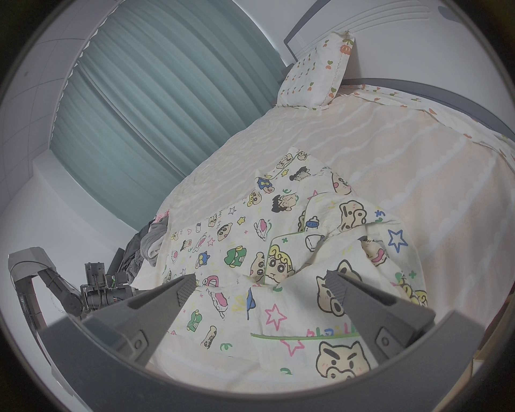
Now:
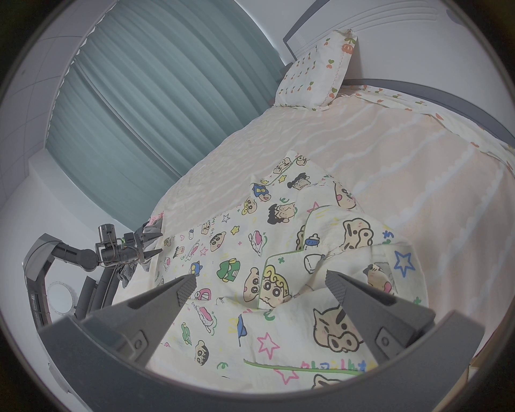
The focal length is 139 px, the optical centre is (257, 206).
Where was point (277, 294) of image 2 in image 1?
[281, 269]
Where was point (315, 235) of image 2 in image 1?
[315, 217]
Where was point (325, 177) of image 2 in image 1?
[323, 168]
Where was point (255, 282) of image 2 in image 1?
[260, 265]
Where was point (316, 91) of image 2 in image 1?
[316, 91]
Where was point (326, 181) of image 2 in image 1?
[324, 171]
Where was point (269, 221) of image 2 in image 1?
[273, 210]
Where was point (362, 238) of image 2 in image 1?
[357, 218]
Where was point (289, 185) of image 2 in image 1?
[291, 178]
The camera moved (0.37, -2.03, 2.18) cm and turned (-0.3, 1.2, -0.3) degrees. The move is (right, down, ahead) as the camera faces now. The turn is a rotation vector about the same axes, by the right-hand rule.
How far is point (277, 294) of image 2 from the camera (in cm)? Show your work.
Same point in image 1: (281, 269)
Lens distortion: too large to triangulate
Depth ≈ 13.5 cm
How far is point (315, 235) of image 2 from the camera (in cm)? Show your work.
Same point in image 1: (315, 217)
Lens distortion: small
Corrected for the turn = (315, 217) rotated by (0.3, -1.2, 0.3) degrees = (312, 216)
Disparity in y = 216 - 235 = -19 px
Pixels from centre = 216 - 206 = 10 px
Depth = (focal length · move down - pixels from centre · move ahead) / disparity = (139 · (-2.03) - 10 · 2.18) / (-19) = (-282.17 - 21.8) / (-19) = -303.97 / (-19) = 16.0 cm
